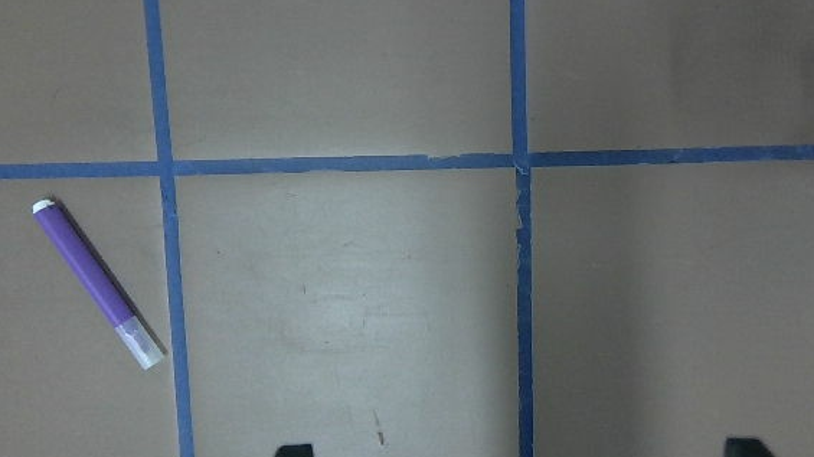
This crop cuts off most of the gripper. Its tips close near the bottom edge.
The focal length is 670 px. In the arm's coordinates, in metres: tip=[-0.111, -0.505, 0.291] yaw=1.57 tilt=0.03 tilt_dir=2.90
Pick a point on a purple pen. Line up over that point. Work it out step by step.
Purple pen: pixel (58, 227)
Going straight down, the gripper lands at: (481, 264)
Offset right in the image: about -0.286 m
Offset up in the image: about 0.033 m
Image right, in the arm's axes = (cos(yaw), sin(yaw)) = (cos(1.57), sin(1.57)) = (0.001, 1.000)
Image up, in the arm's axes = (-sin(yaw), cos(yaw)) = (-1.000, 0.001)
Move = offset right * image right + offset up * image up = -0.286 * (0.001, 1.000) + 0.033 * (-1.000, 0.001) = (-0.033, -0.286) m
Target = tip + move = (-0.111, -0.505) + (-0.033, -0.286) = (-0.144, -0.791) m
Distance to move = sqrt((-0.033)^2 + (-0.286)^2) = 0.288 m
Already lined up (within 0.02 m)? 0.288 >= 0.02, so no
